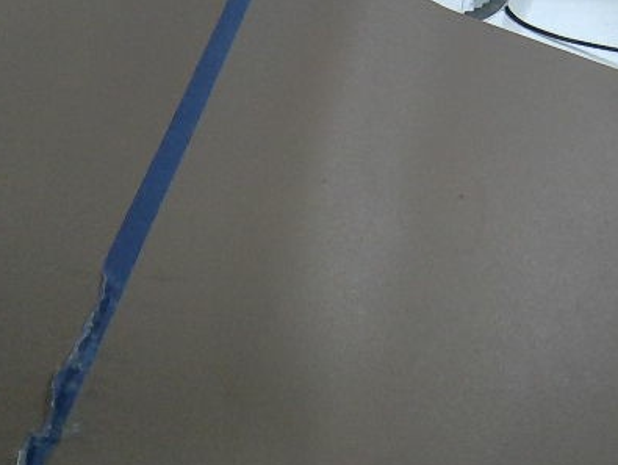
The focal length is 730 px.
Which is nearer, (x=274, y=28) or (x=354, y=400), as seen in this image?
(x=354, y=400)

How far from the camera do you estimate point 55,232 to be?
0.878ft

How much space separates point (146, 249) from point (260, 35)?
0.401 feet

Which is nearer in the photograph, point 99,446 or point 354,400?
point 99,446

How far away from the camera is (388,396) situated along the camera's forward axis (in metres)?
0.259

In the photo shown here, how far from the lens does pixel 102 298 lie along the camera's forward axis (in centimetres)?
25.8

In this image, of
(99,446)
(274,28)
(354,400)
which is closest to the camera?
(99,446)

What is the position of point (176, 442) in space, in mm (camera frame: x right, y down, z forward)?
(-42, 67, 238)

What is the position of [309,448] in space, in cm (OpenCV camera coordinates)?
(0.0, 7.2, 24.4)

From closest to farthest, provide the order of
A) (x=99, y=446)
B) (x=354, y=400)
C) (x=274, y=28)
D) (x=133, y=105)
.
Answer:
(x=99, y=446) < (x=354, y=400) < (x=133, y=105) < (x=274, y=28)

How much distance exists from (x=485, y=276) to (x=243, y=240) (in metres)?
0.099

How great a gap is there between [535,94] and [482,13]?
0.614 feet

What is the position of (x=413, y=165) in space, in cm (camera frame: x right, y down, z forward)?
(4.6, -2.9, 31.5)

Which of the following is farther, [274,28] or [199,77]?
[274,28]

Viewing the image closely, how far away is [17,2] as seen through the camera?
12.54 inches

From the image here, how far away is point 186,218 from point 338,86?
0.321 feet

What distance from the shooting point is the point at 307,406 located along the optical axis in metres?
0.252

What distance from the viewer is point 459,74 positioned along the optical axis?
0.349m

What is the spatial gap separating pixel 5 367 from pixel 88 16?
0.158m

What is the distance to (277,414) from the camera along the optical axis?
0.248m

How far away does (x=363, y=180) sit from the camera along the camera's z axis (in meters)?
0.305

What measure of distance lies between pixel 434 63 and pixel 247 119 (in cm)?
10.1

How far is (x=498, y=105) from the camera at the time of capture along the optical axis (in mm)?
344
